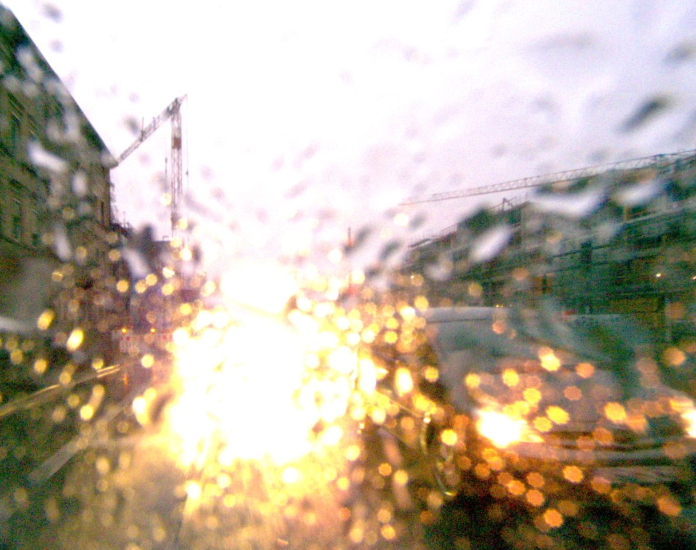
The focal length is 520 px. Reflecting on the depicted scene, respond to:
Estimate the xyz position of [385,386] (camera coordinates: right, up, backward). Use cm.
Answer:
(34, -124, -587)

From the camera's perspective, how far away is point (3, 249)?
19.5 metres

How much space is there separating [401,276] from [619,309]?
49.1 m

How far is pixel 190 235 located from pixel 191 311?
8.52m

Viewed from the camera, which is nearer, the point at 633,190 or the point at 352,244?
the point at 352,244

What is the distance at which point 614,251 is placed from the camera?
7351cm

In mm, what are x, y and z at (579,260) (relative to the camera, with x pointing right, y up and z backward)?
(28850, 1218, -79313)

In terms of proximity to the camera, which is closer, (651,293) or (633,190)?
(651,293)

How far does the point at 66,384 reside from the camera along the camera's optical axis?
1285 cm

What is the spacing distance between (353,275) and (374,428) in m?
41.4

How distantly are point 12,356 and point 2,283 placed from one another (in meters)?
3.18

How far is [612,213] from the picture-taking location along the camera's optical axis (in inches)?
2910

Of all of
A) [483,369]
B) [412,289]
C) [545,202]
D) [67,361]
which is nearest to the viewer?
[483,369]

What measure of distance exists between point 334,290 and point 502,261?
98.8ft

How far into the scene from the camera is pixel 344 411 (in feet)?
28.9

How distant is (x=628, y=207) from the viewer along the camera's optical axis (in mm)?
71478

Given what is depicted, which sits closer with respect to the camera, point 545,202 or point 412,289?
point 412,289

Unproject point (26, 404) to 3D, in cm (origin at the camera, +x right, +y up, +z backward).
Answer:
(-668, -268, -941)

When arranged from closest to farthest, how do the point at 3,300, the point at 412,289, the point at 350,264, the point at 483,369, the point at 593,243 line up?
the point at 483,369 < the point at 3,300 < the point at 412,289 < the point at 350,264 < the point at 593,243

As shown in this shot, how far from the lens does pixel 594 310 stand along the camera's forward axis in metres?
82.5

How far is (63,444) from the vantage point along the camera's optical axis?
6396 mm

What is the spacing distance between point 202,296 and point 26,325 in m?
32.2

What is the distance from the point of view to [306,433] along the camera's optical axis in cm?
733
